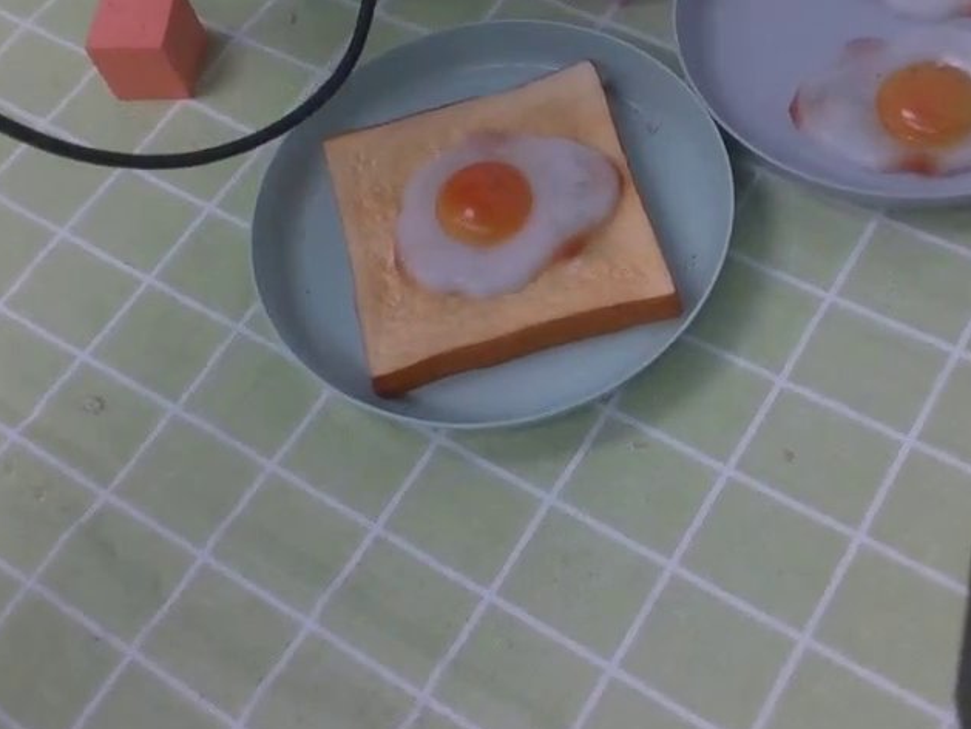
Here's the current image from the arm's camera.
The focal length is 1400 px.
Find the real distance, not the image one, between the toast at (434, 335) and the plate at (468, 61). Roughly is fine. Approximately 6 in
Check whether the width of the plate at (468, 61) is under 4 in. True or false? False
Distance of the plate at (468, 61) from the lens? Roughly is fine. Approximately 24 in
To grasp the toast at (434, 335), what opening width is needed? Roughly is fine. Approximately 4 in
